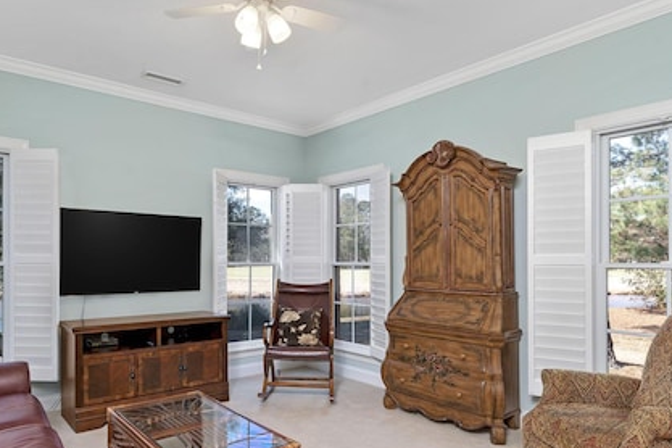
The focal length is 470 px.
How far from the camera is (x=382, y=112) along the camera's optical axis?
4626mm

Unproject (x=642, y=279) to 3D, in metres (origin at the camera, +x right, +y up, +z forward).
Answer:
(1.95, -0.37, 3.12)

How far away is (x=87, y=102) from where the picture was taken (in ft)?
12.8

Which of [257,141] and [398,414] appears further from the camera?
[257,141]

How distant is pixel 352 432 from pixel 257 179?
2742mm

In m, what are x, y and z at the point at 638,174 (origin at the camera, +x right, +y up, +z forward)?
(1.94, 0.31, 3.17)

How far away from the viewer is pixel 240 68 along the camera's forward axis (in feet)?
12.3

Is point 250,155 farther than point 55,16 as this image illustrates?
Yes

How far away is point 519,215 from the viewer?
3.61 metres

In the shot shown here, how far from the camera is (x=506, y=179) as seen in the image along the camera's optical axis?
348 cm

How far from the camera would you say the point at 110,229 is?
3885 millimetres

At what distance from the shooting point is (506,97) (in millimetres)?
3715

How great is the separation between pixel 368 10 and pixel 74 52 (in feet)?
7.10

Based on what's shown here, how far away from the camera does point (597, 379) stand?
2.60 metres

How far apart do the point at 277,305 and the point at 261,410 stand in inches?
43.3

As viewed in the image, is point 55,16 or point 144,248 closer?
point 55,16

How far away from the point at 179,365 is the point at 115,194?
5.21 feet

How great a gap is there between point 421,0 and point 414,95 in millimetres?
1483

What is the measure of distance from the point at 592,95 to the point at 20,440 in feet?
12.4

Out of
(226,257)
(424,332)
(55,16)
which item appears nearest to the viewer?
(55,16)

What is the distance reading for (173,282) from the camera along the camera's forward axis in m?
4.21

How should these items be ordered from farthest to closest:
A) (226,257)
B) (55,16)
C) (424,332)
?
(226,257)
(424,332)
(55,16)

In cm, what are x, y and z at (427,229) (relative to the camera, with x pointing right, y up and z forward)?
(72, -5, 380)
